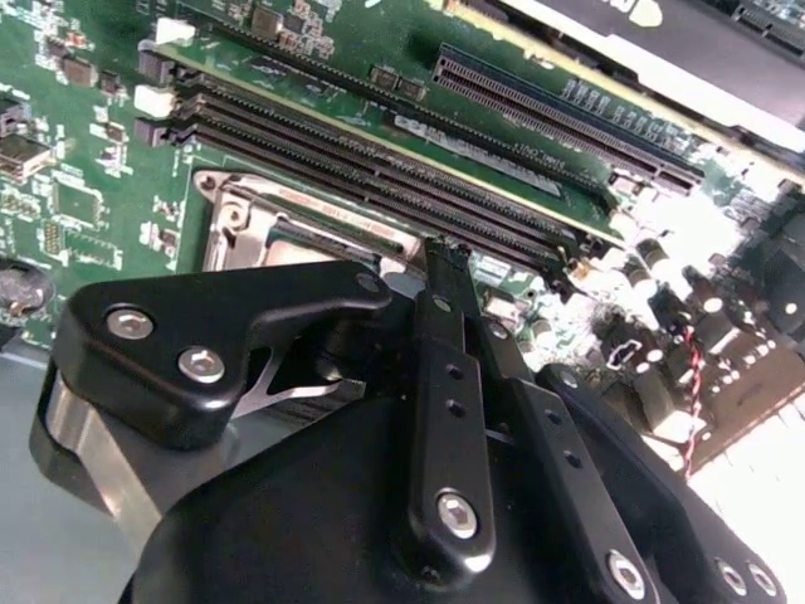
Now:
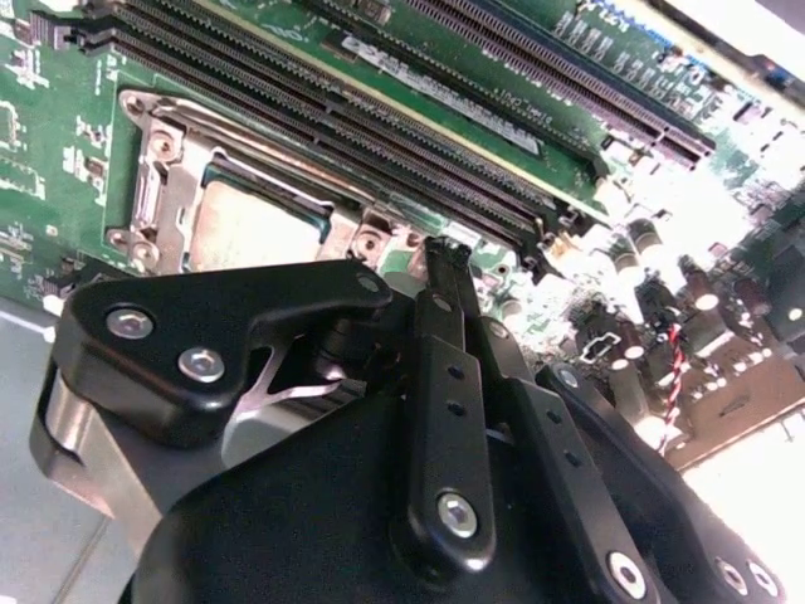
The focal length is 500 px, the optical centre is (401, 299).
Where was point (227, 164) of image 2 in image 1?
[287, 225]
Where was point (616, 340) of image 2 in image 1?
[638, 346]
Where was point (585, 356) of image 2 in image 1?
[611, 364]
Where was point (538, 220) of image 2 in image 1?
[560, 248]
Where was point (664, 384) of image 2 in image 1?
[685, 381]
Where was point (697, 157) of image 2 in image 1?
[690, 185]
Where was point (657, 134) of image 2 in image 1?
[654, 169]
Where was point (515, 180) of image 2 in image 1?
[537, 216]
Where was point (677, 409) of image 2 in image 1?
[699, 403]
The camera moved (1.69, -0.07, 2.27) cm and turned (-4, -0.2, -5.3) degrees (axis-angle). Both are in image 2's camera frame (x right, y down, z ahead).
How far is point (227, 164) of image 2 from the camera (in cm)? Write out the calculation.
Same point in image 1: (287, 225)
Lens distortion: small
Corrected for the turn = (287, 225) rotated by (4, 0.2, 5.3) degrees = (296, 179)
Disparity in x = 296 − 227 = 69 px
Pixels from centre = 296 − 401 = -105 px
Depth = (focal length × move right − pixels from centre × move ahead) / disparity = (500 × 1.69 − (-105) × 2.27) / 69 = (845 − (-238.35)) / 69 = 1083.35 / 69 = 15.7 cm
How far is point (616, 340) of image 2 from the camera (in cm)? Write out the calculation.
Same point in image 1: (638, 346)
Lens distortion: small
Corrected for the turn = (638, 346) rotated by (4, 0.2, 5.3) degrees = (635, 333)
Disparity in x = 635 − 616 = 19 px
Pixels from centre = 635 − 401 = 234 px
Depth = (focal length × move right − pixels from centre × move ahead) / disparity = (500 × 1.69 − 234 × 2.27) / 19 = (845 − 531.18) / 19 = 313.82 / 19 = 16.5 cm
